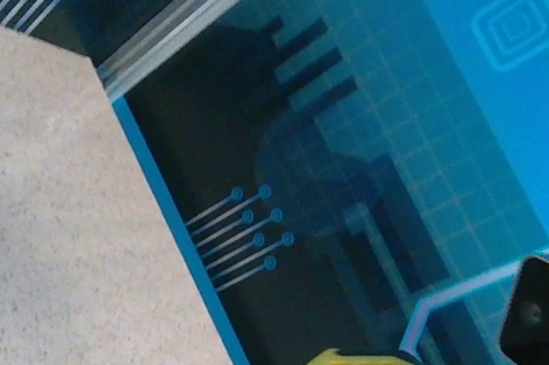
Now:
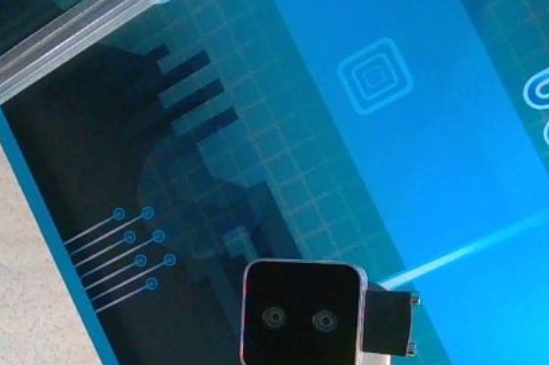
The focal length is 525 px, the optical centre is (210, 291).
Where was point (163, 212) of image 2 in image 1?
[280, 191]
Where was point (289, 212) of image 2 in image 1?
[414, 185]
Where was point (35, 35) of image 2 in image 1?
[153, 22]
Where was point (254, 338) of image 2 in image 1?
moved
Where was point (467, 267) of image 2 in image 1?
out of view
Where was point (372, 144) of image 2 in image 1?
[512, 104]
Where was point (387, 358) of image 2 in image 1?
moved
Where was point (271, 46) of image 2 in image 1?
[394, 5]
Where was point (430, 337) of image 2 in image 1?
out of view
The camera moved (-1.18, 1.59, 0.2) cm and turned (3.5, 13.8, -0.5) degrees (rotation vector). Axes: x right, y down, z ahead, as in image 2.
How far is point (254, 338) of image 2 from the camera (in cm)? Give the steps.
In image 1: it moved, so can't triangulate
Depth by eye ≈ 18.9 cm
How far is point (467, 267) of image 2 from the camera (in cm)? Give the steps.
In image 1: out of view, so can't triangulate
Depth by eye ≈ 64.1 cm
